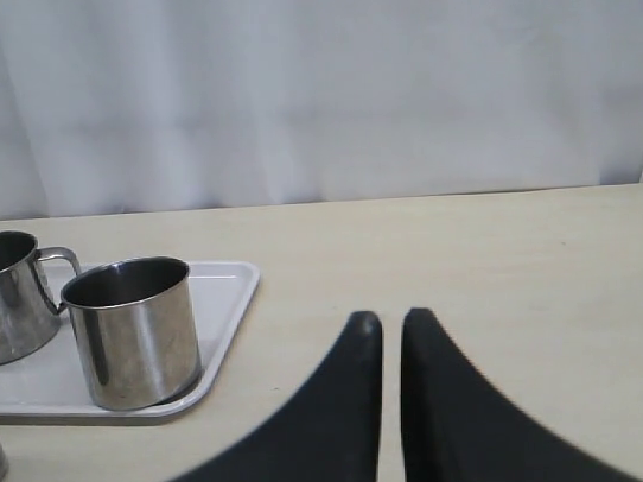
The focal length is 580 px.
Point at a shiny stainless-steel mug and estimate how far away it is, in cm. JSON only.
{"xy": [25, 312], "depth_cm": 46.9}
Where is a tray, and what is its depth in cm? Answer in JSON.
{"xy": [38, 389], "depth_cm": 44.0}
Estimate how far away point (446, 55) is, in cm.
64.2
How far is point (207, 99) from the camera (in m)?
0.660
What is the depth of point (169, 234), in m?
0.665
